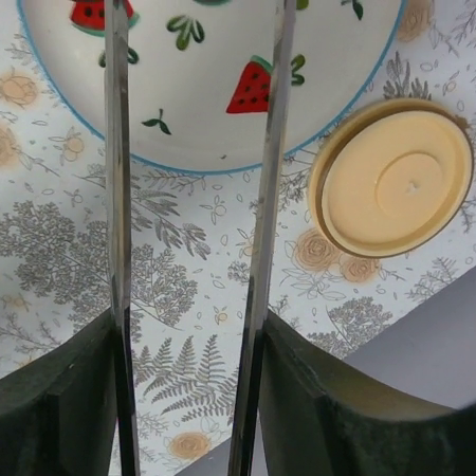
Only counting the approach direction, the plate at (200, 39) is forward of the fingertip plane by 0.178 metres.
